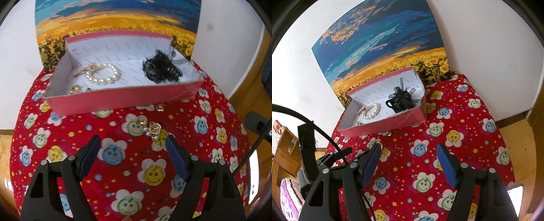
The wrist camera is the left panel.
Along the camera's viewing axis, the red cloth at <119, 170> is 0.117 meters out.
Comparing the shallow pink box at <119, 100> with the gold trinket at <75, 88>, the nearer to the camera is the shallow pink box.
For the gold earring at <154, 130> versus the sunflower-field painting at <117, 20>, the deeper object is the sunflower-field painting.
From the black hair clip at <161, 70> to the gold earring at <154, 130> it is 0.120 meters.
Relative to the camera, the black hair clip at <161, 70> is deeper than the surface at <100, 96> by 0.058 meters.
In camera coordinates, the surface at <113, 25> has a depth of 0.202 meters.
